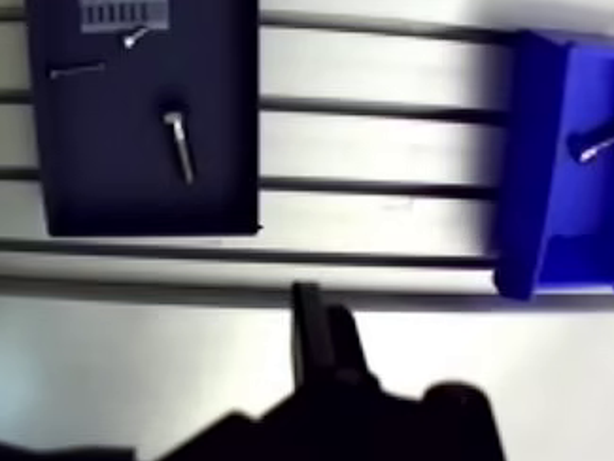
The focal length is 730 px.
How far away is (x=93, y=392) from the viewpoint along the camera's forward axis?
0.48 metres

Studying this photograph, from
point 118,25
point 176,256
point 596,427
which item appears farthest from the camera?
point 596,427

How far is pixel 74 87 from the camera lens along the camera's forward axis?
396mm

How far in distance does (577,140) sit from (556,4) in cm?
8.8

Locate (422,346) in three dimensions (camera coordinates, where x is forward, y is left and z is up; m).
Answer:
(0.487, -0.079, -0.079)

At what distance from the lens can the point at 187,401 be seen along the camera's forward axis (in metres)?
0.49

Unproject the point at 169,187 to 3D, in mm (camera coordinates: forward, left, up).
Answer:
(428, 82, 25)

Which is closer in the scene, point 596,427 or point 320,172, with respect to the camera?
point 320,172

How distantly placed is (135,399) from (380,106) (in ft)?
0.85

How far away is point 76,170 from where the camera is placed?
0.42 metres

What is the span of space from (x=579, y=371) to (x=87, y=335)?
1.166ft

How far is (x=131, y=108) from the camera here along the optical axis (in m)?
0.41

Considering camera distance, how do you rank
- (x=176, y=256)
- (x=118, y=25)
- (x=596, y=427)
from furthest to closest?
(x=596, y=427) → (x=176, y=256) → (x=118, y=25)

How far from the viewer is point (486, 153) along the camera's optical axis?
44.4 cm

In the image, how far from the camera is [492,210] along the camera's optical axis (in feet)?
1.52

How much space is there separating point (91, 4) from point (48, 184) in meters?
0.11

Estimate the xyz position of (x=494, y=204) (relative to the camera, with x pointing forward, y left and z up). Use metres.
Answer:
(0.461, -0.122, 0.016)

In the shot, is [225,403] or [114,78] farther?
[225,403]

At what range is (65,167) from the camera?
0.42 meters

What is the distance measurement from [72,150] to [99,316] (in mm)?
113

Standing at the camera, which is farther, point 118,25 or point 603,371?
point 603,371

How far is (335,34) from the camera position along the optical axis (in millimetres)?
405

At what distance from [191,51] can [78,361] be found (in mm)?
224
